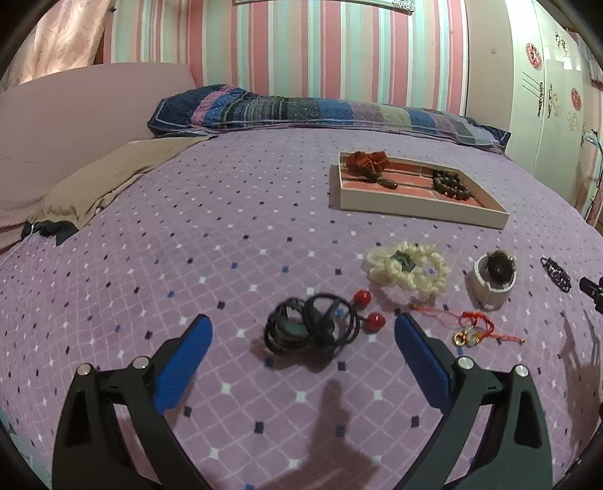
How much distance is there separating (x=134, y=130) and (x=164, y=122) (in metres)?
0.186

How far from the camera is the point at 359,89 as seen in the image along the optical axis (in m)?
1.402

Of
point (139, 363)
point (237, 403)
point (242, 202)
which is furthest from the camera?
point (242, 202)

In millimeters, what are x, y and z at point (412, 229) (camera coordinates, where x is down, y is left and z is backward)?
(-25, -156, -301)

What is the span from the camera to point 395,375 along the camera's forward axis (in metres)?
0.142

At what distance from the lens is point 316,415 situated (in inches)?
4.83

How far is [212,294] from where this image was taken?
20.3cm

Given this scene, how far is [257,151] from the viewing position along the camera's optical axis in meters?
0.639

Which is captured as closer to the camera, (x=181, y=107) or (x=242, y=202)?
(x=242, y=202)

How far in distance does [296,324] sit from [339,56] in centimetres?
183.4

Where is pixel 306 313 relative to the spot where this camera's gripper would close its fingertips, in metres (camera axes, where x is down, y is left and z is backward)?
(0.008, -0.004, -0.018)

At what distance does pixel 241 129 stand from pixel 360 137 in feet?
1.886

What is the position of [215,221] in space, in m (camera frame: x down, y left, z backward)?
(-0.037, 0.122, -0.312)

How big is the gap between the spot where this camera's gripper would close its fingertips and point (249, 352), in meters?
0.067

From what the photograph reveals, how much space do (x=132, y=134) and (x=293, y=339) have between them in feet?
4.095

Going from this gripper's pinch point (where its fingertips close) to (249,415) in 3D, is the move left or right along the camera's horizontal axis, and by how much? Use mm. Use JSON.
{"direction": "left", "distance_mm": 34}

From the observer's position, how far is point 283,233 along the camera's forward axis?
0.935ft

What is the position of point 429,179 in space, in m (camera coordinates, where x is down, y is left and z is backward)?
(-0.162, -0.307, -0.480)

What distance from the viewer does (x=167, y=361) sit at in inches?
2.69

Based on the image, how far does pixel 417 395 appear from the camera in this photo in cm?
12.7

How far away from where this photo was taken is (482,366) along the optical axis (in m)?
0.134

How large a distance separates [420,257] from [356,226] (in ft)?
0.354

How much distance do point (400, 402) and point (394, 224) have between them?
0.242m

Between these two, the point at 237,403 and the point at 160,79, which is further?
the point at 160,79

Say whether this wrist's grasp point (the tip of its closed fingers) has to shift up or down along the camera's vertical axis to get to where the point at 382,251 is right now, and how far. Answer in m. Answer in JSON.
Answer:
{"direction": "up", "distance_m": 0.031}

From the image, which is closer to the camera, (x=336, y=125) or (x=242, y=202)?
(x=242, y=202)

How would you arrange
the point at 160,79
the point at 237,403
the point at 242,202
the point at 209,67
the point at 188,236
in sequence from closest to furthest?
the point at 237,403 → the point at 188,236 → the point at 242,202 → the point at 160,79 → the point at 209,67
